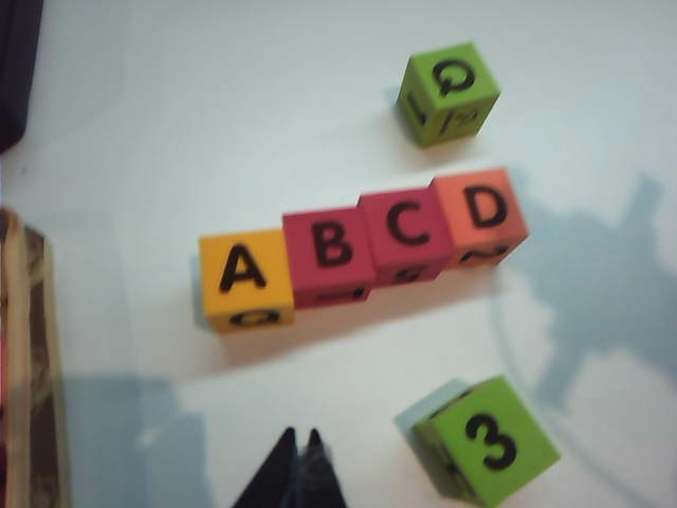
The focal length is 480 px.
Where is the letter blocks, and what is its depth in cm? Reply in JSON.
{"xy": [365, 253], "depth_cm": 28.9}
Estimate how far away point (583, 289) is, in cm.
34.8
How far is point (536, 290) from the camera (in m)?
0.345
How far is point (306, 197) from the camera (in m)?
0.357
